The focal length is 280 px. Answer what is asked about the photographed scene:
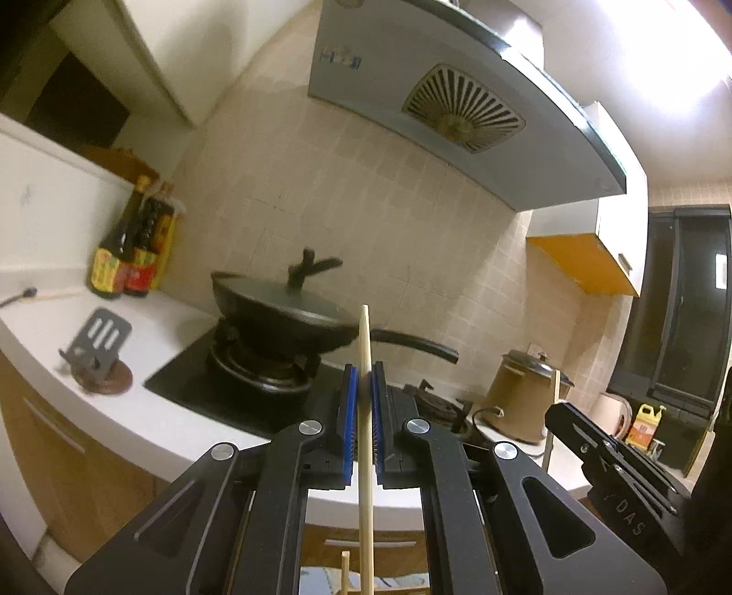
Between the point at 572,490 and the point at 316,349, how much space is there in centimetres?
66.7

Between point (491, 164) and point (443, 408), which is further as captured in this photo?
point (491, 164)

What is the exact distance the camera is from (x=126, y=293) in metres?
0.495

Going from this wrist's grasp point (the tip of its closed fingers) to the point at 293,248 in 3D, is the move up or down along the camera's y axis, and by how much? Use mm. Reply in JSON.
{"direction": "up", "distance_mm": 192}

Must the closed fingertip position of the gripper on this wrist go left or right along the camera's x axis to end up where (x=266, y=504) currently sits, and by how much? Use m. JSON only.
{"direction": "left", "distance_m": 0.022}

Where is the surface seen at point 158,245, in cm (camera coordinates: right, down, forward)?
(-52.8, -14.9, 56.7)

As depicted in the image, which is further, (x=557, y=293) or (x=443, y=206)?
(x=557, y=293)

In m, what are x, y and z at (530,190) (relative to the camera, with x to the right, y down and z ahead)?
(0.560, -0.385, 0.787)

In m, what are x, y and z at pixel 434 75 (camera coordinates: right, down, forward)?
(0.174, -0.575, 0.522)

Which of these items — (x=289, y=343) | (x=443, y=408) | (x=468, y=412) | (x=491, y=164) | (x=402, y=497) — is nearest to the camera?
(x=402, y=497)

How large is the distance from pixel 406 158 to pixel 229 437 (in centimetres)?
88.8

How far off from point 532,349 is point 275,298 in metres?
1.085

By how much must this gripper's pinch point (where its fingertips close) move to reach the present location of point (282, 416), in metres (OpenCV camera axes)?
(-0.125, 0.134, 0.255)

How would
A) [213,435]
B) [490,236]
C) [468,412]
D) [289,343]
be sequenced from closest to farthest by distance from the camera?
[213,435], [289,343], [468,412], [490,236]

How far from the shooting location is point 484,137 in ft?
2.174

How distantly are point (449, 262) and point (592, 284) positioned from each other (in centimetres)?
79.3

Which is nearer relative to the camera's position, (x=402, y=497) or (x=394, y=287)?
(x=402, y=497)

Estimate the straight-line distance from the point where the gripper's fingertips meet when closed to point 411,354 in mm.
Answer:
804

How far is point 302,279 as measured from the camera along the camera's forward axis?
52.4 centimetres

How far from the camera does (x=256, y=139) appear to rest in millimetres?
708

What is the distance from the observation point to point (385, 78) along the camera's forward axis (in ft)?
1.934

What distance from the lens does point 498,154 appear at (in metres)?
0.720

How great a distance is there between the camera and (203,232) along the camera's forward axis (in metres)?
0.707

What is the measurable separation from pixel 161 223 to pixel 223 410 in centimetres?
50.8

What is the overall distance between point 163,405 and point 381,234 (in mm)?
730

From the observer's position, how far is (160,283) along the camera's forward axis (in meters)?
0.684

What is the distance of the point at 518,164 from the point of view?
707 millimetres
